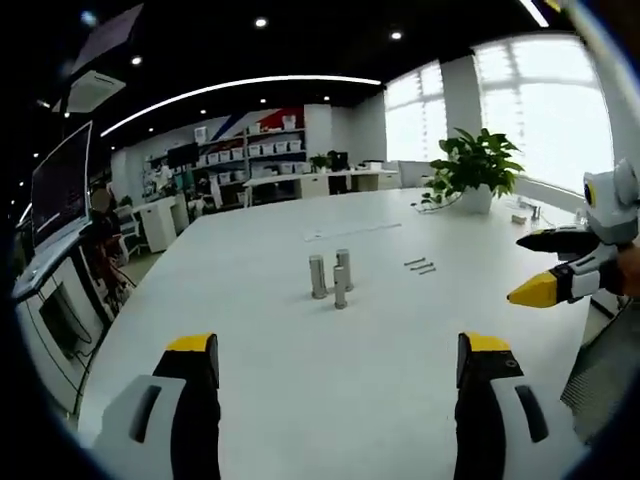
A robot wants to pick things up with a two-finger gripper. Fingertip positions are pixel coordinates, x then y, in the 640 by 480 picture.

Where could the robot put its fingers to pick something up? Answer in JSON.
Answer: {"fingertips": [[327, 288], [353, 287]]}

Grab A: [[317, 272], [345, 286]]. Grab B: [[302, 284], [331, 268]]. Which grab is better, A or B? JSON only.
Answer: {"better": "B", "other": "blocked"}

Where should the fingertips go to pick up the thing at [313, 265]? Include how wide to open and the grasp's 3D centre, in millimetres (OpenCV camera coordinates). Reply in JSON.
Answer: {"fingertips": [[305, 275], [330, 275]], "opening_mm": 36, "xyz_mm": [-22, 47, 308]}

